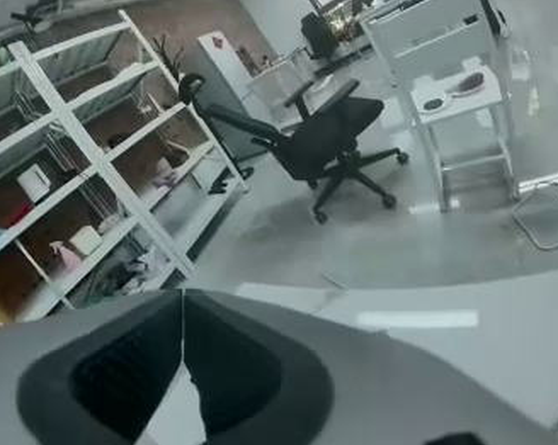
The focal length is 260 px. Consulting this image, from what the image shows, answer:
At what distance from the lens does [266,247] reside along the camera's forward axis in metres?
1.642

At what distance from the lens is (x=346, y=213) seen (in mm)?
1516

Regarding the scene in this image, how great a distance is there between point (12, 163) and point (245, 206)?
1.878 metres

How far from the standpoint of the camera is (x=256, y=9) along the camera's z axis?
13.096ft

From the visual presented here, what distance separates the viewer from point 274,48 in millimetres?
4467

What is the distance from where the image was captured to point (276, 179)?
228.5cm

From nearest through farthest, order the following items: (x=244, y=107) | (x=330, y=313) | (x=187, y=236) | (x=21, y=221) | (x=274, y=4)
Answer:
(x=330, y=313) < (x=21, y=221) < (x=187, y=236) < (x=244, y=107) < (x=274, y=4)

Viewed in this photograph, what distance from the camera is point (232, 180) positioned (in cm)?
226.9

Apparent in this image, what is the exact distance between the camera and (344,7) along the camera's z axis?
12.256 ft

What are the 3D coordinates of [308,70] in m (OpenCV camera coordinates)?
(0.682, -2.674, 4.287)

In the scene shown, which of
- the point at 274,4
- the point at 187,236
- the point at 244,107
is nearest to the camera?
the point at 187,236

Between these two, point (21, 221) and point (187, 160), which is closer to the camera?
point (21, 221)

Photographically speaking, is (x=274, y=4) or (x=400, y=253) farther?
(x=274, y=4)

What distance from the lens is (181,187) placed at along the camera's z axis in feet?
8.035

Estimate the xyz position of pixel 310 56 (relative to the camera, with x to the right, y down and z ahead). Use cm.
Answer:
(75.3, -296.3, 427.9)

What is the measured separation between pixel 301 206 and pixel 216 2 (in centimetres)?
407.3

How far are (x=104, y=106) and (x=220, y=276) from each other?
1.778 m

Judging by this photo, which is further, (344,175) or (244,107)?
(244,107)

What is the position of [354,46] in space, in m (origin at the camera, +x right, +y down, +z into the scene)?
(1.513, -2.921, 3.996)

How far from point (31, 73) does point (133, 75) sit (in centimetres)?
75.4

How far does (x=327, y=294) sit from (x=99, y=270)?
1.828 metres

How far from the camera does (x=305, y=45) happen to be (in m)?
4.317

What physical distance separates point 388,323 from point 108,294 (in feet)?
5.668
